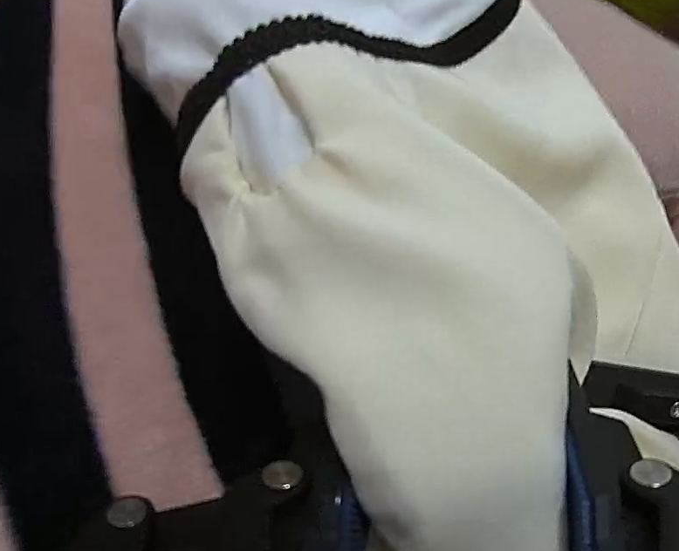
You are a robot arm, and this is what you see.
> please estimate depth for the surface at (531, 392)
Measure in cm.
Measured from the camera, the surface at (531, 392) is 8.4 cm away.
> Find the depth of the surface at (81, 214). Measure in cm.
From where the picture was taken, the surface at (81, 214) is about 15.8 cm away.
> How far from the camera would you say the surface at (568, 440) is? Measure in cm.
The camera sees the surface at (568, 440) at a depth of 8.4 cm.
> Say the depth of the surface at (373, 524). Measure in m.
The estimated depth of the surface at (373, 524) from the camera is 0.083 m.
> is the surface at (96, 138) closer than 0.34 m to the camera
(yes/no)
yes
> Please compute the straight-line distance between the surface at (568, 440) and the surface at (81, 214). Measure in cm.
The distance separating the surface at (568, 440) and the surface at (81, 214) is roughly 15.1 cm.
